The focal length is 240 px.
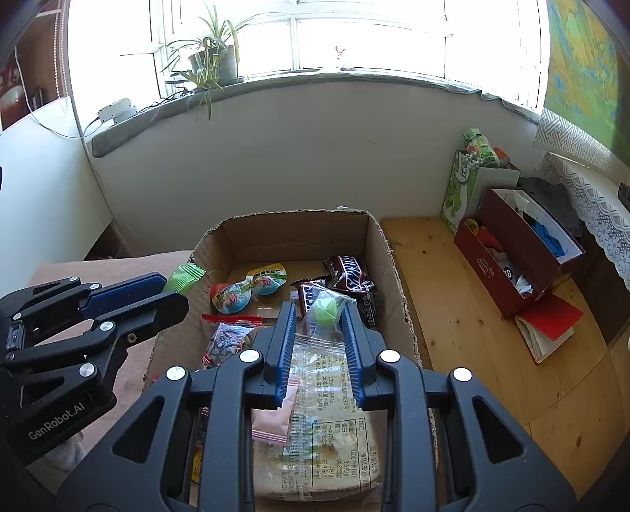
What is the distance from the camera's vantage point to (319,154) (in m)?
0.606

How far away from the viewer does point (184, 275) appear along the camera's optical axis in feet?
0.410

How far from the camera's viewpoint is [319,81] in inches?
18.79

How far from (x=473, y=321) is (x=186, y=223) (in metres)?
0.867

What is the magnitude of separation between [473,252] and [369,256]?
493mm

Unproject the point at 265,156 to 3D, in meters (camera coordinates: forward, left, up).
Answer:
(0.597, 0.135, 0.243)

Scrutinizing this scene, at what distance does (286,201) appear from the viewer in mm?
691

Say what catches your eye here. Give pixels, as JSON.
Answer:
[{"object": "clear-wrapped green candy", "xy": [325, 306]}]

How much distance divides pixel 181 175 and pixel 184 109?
19.6cm

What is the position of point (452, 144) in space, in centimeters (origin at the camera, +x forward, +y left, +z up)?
(58.0, -39.6, 30.4)

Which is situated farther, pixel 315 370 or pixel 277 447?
pixel 315 370

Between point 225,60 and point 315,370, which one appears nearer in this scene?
point 315,370

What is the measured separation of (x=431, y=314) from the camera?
1.606ft

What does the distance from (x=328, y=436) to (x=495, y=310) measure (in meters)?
0.566

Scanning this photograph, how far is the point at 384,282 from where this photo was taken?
197mm

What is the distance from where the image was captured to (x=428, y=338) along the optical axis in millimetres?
448

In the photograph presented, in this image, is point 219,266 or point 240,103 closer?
point 219,266

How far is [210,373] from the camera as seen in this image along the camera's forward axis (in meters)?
0.072
